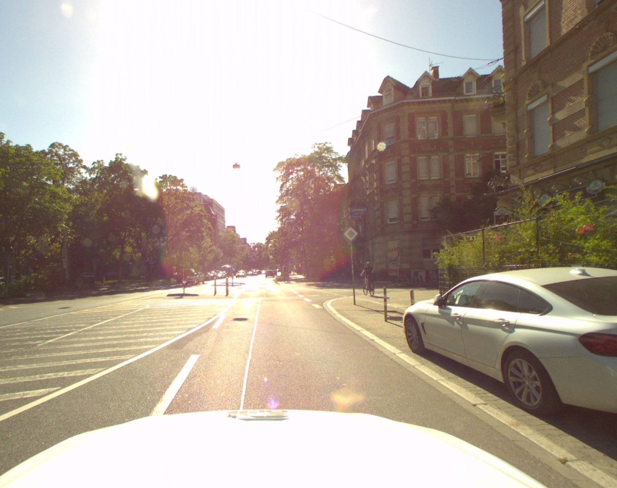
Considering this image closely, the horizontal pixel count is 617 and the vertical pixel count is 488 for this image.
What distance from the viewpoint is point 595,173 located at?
44.6 feet

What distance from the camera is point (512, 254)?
1252 centimetres

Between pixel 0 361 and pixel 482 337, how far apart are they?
7282mm

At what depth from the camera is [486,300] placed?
16.7 ft

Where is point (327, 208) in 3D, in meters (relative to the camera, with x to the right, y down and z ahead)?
(1.98, -4.35, 47.94)

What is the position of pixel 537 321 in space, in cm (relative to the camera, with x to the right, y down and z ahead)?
(228, 79, 421)

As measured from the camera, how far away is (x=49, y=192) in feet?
78.1

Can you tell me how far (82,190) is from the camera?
37491 millimetres

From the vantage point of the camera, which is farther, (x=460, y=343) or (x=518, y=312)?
(x=460, y=343)

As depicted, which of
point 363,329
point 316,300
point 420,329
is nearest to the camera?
point 420,329

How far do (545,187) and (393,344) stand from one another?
11.4m

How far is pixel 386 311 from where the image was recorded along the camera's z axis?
12528 millimetres

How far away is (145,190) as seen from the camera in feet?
139

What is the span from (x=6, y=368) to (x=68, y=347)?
153 centimetres

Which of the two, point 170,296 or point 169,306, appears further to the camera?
point 170,296

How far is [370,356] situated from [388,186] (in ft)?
101

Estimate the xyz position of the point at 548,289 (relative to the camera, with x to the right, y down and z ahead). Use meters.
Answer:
(2.48, 0.49, 4.40)

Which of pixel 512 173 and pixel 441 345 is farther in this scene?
pixel 512 173

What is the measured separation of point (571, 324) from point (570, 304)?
257 millimetres

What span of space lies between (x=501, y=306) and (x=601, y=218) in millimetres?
8140

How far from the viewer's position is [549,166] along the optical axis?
50.9 ft

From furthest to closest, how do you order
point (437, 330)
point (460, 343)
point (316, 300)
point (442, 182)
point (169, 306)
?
point (442, 182) > point (316, 300) > point (169, 306) > point (437, 330) > point (460, 343)

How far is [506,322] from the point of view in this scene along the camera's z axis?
4.54m
